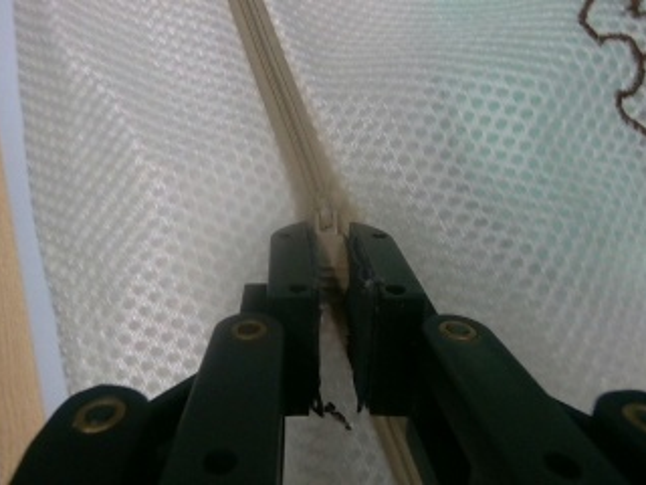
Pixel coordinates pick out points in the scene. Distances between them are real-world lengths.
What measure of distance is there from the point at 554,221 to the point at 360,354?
0.237 feet

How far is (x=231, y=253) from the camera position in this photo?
101 mm

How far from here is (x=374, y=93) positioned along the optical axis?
0.133 m

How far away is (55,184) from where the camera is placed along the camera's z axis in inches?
4.97

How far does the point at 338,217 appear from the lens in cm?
10.6

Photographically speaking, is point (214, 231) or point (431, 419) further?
point (214, 231)

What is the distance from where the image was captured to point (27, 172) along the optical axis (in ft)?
0.435

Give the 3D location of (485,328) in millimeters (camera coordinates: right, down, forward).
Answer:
(26, 14, 74)

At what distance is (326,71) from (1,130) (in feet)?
0.366

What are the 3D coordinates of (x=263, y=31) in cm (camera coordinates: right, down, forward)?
(-1.9, -6.8, 13.9)

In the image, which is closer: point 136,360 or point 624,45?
point 136,360

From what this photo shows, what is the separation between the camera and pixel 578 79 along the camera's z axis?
125 millimetres

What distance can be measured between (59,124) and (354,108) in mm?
92

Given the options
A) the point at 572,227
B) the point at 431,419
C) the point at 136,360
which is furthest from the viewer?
the point at 572,227

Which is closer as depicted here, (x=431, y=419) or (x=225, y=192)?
(x=431, y=419)

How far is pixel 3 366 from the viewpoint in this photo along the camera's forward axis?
5.11 inches

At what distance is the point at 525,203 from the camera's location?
0.403ft

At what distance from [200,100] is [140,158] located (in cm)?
2.7

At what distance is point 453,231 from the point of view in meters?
0.123

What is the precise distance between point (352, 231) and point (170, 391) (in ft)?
0.168

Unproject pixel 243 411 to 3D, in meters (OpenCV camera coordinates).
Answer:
(-0.010, 0.021, 0.054)

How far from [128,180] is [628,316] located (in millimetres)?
142

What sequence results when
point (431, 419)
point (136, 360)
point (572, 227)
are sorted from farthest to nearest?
point (572, 227), point (136, 360), point (431, 419)
